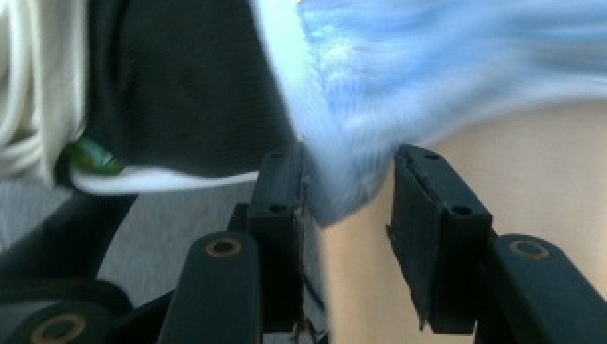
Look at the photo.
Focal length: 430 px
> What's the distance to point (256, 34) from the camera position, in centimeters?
17.5 cm
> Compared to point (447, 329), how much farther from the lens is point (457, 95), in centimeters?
5.4 cm
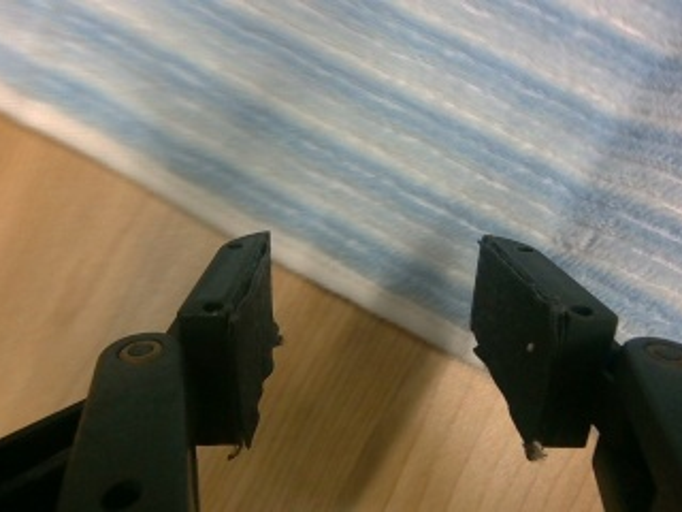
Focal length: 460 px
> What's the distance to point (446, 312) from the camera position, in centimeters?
12.7 cm
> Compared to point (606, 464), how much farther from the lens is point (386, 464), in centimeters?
6.1 cm
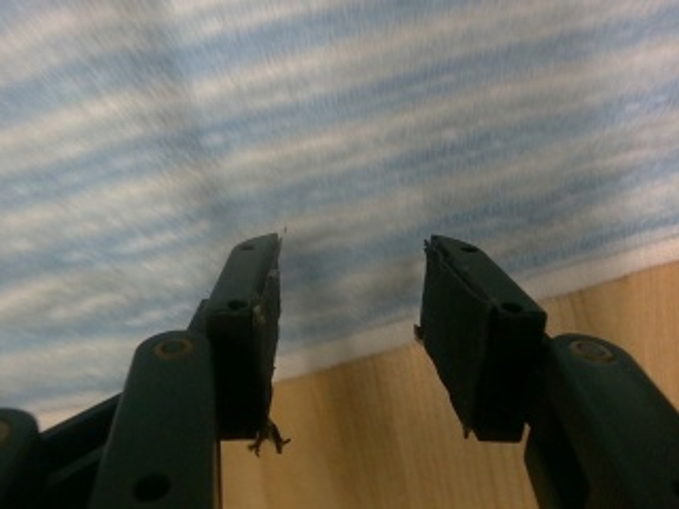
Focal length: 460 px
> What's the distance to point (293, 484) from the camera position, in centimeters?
13.4 cm
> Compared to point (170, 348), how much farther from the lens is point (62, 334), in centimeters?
4.7 cm
